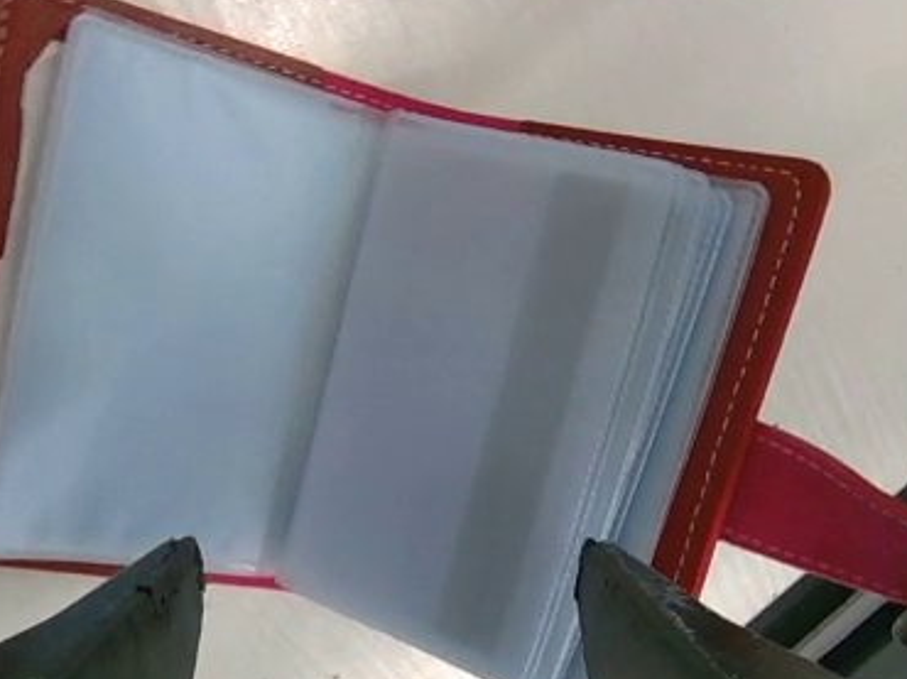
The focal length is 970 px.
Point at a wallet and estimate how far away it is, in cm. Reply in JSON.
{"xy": [373, 339], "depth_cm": 18.6}
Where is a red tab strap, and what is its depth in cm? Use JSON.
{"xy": [802, 508], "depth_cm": 14.7}
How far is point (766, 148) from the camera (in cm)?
22.1
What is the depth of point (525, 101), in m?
0.197
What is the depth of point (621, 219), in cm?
15.8
